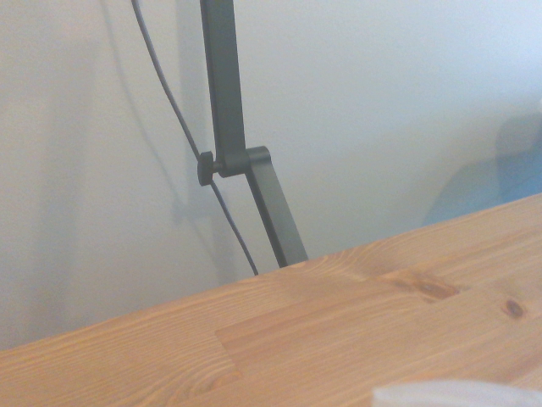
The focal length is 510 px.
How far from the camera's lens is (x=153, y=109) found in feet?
2.164

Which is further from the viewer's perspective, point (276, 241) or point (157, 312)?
point (276, 241)

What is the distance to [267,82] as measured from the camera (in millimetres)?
713

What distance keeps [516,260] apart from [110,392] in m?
0.360

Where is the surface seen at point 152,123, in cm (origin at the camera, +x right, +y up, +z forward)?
(-15.0, 11.2, 66.8)

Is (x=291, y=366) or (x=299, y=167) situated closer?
(x=291, y=366)

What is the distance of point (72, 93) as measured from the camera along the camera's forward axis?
60.6cm

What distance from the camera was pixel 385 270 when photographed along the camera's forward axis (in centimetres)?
43.5

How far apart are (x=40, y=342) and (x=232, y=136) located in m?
0.282

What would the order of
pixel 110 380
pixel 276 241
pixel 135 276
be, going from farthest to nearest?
pixel 135 276
pixel 276 241
pixel 110 380

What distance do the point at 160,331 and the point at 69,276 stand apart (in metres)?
0.423

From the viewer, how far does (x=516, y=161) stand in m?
1.067

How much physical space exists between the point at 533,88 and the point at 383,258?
723mm

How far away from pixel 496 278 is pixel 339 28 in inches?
17.16

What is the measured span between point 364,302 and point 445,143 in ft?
2.067

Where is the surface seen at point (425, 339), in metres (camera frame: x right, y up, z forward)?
(0.111, -0.092, 0.367)

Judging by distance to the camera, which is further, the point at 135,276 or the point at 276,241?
the point at 135,276

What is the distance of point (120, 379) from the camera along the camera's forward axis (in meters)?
0.314

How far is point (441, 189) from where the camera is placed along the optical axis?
1.001 m

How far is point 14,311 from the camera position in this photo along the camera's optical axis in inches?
27.81

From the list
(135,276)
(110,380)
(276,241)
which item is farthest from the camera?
(135,276)

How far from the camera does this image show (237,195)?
0.780m

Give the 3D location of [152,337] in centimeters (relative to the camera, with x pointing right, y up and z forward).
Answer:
(-7.8, -8.6, 34.5)
